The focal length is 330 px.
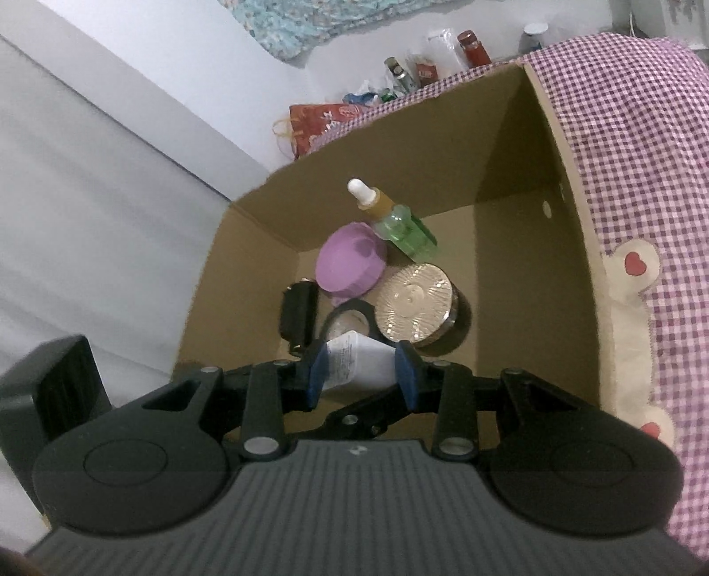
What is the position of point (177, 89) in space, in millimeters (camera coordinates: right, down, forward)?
(-603, -625, 832)

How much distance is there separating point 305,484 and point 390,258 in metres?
0.293

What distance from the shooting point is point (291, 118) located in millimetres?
1108

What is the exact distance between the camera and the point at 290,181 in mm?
319

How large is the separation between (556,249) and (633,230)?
68 mm

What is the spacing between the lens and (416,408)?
0.308ft

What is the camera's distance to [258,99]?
109.7 centimetres

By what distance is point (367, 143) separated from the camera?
25.7 cm

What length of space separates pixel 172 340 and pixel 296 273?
97.7 cm

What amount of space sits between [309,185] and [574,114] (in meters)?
0.286

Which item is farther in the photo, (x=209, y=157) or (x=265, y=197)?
(x=209, y=157)

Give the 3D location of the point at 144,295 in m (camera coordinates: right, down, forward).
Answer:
(-0.808, 0.058, 1.042)

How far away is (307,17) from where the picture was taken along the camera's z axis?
1020mm

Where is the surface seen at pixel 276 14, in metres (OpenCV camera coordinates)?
(-0.351, -1.100, 1.011)

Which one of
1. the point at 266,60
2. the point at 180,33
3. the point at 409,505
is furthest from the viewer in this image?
the point at 266,60

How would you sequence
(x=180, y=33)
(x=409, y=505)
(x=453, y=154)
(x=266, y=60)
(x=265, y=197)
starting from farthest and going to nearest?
(x=266, y=60)
(x=180, y=33)
(x=265, y=197)
(x=453, y=154)
(x=409, y=505)

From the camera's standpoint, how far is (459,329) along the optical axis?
0.250 meters

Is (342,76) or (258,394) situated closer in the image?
(258,394)

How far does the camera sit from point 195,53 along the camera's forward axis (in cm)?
88.4

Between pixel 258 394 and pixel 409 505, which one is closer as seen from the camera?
pixel 409 505

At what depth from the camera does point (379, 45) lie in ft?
3.714

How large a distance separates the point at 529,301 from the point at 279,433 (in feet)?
0.697
